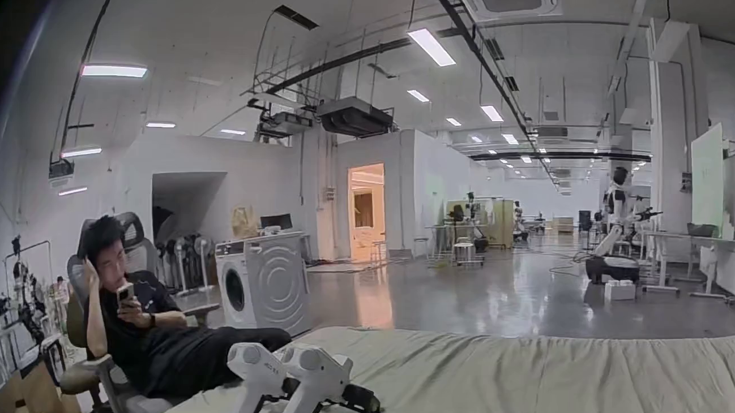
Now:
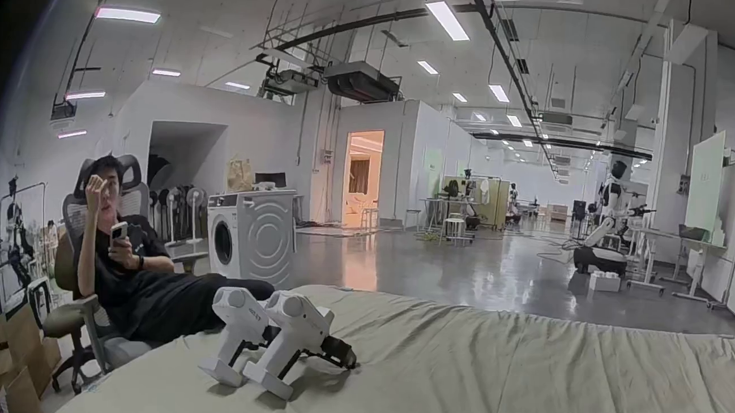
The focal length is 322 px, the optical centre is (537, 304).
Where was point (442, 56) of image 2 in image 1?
[431, 83]
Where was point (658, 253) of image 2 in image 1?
[669, 254]
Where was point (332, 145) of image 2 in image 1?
[333, 182]
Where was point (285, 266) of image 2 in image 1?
[299, 307]
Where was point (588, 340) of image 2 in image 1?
[613, 358]
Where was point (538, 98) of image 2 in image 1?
[531, 114]
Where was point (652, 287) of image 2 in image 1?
[667, 290]
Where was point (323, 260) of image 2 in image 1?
[337, 297]
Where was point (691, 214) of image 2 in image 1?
[697, 212]
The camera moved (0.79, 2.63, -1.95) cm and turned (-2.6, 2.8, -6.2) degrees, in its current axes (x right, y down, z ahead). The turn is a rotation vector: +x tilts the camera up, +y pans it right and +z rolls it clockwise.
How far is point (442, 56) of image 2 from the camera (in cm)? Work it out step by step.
Same point in image 1: (431, 83)
Lens distortion: too large to triangulate
Estimated depth ≈ 536.5 cm
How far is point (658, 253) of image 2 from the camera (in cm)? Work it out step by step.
Same point in image 1: (669, 254)
Lens distortion: too large to triangulate
Estimated depth ≈ 526.4 cm
